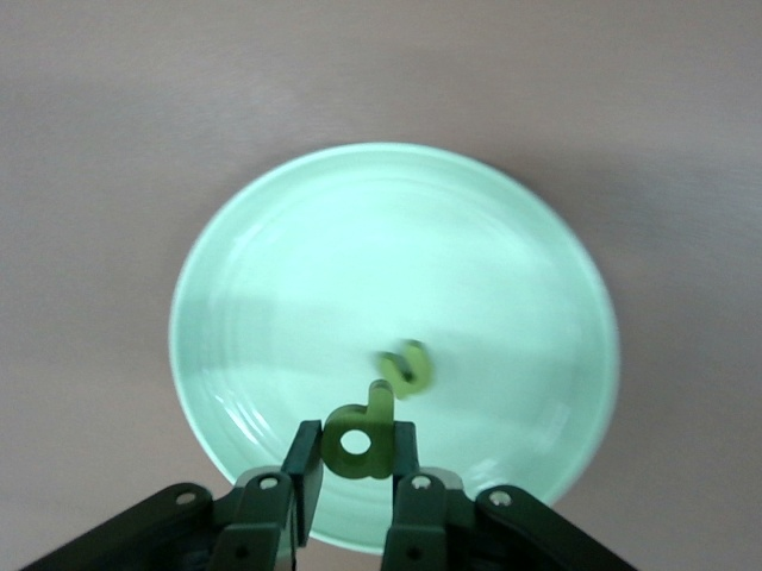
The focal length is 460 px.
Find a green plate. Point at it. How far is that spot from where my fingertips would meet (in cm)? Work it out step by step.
Where the fingertips would meet: at (355, 464), depth ≈ 16.4 cm
Green plate: at (361, 249), depth ≈ 21.2 cm
Forward = object depth - fingertip depth = 21.2 - 16.4 = 4.8 cm
Right of the fingertips ≈ 0.0 cm
Down from the fingertips ≈ -8.1 cm
Straight-line distance = √(forward² + right² + down²) = √(4.8² + 0.0² + (-8.1)²) = 9.4 cm
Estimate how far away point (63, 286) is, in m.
0.242
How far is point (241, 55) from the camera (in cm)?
20.3
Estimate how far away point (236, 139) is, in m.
0.213
